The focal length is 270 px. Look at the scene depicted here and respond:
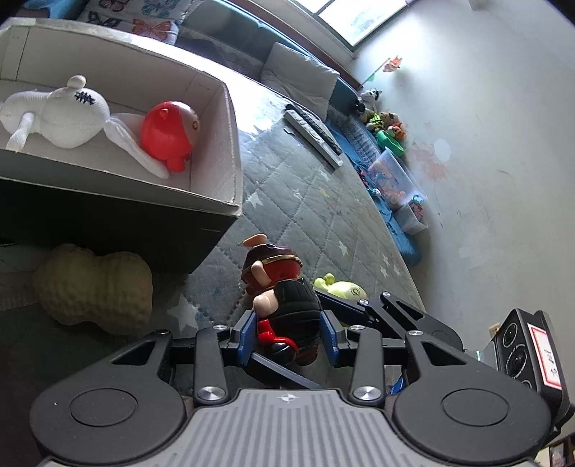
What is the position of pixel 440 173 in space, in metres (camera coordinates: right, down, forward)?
(1.160, -0.603, 1.754)

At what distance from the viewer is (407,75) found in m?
1.908

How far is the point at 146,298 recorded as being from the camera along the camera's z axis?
120 mm

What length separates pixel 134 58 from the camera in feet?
0.567

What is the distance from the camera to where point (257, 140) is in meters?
0.361

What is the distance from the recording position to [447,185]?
171.7cm

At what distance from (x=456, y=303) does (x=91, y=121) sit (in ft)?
6.682

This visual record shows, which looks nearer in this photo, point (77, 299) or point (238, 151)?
point (77, 299)

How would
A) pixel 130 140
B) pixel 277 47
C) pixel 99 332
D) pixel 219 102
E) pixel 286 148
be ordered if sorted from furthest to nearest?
pixel 277 47
pixel 286 148
pixel 219 102
pixel 130 140
pixel 99 332

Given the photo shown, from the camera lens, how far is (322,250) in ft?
1.055

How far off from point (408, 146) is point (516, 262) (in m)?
1.261

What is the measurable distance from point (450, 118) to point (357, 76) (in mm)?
1162

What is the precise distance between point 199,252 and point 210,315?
0.165 ft

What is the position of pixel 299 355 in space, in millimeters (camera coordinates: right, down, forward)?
(6, 64, 156)

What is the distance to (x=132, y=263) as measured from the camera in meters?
0.122

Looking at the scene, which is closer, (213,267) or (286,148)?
(213,267)

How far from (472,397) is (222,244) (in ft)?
0.676

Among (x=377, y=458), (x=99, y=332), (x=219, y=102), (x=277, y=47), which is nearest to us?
(x=377, y=458)

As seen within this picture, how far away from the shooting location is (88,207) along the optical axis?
0.308ft

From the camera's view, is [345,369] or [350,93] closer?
[345,369]

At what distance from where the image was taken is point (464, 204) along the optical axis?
161.9cm

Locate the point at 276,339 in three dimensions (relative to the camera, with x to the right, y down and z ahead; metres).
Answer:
(-0.007, 0.049, 0.144)

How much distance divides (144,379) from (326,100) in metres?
2.112
